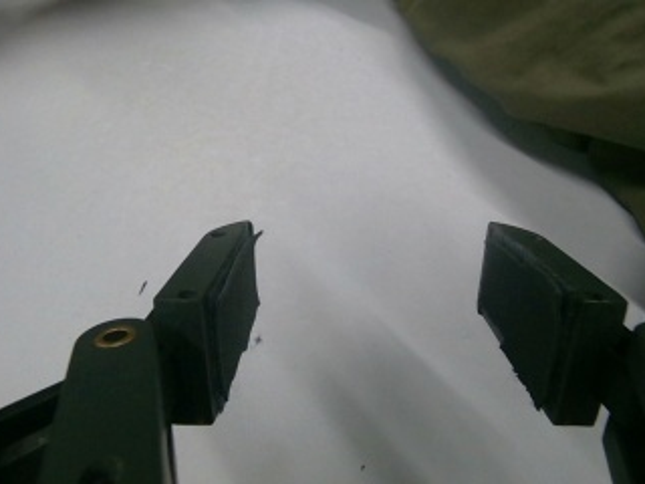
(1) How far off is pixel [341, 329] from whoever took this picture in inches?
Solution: 5.3
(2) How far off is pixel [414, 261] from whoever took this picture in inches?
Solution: 5.7
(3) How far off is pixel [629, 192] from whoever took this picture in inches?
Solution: 5.8
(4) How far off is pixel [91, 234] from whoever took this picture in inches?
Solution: 6.7
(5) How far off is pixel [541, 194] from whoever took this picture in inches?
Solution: 6.1
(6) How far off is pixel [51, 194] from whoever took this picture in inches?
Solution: 7.3
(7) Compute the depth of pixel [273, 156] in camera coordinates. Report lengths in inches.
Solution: 7.2
